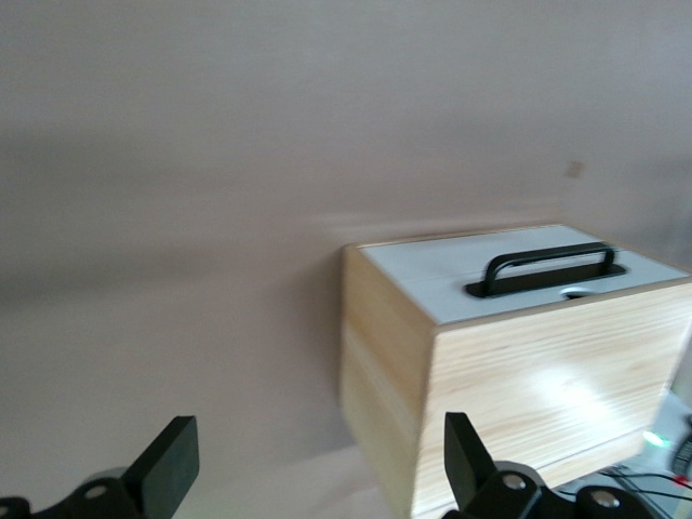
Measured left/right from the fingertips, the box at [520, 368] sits 16.6 cm to the right.
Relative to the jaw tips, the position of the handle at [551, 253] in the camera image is higher.
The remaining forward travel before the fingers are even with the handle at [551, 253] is 25.7 cm.
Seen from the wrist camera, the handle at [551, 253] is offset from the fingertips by 21.1 cm to the right.
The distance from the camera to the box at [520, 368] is 38.1 cm.
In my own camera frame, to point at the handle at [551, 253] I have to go up.
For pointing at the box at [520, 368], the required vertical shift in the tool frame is down.
